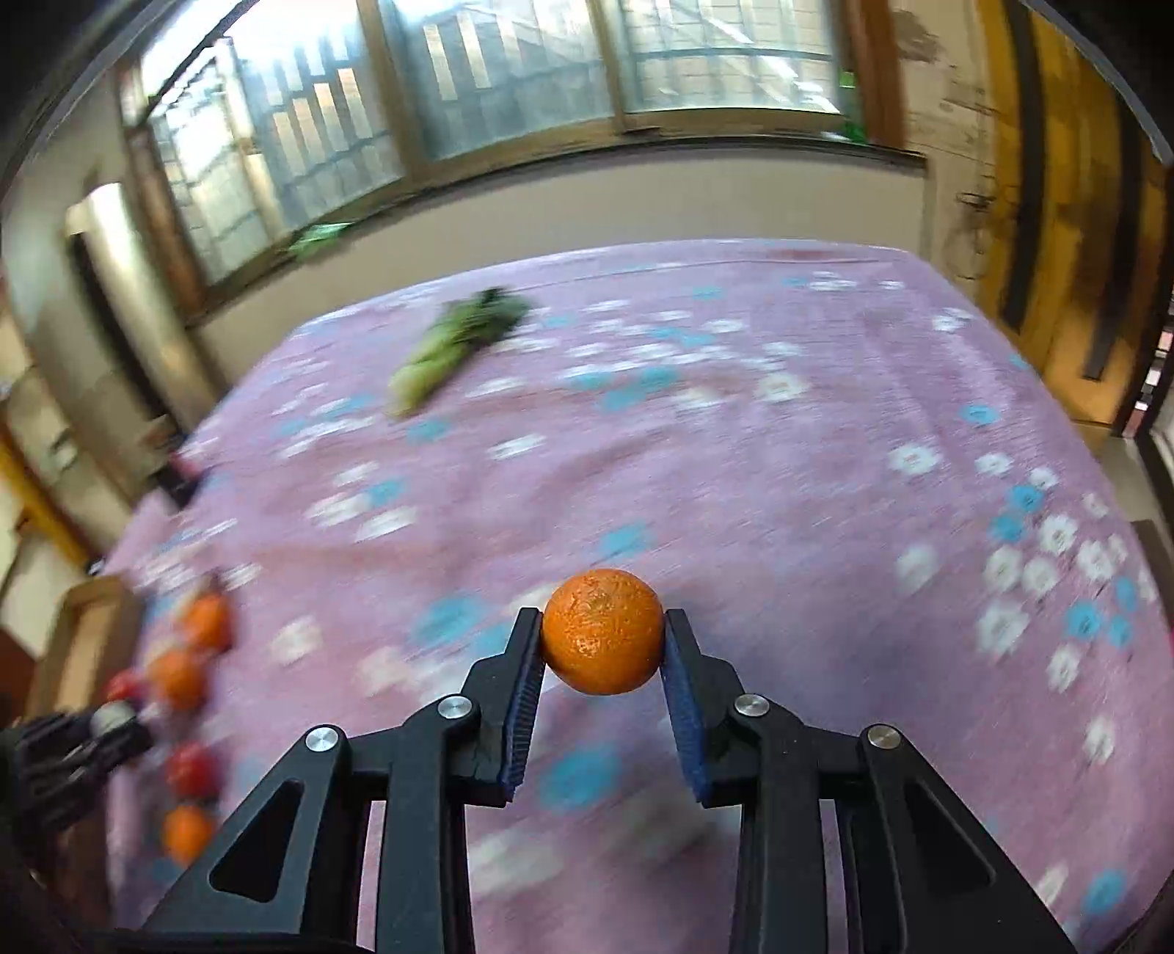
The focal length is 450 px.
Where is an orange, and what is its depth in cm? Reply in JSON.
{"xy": [605, 617], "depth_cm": 10.5}
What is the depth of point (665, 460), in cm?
21.9
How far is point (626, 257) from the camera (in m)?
0.436
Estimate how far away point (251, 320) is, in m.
1.286
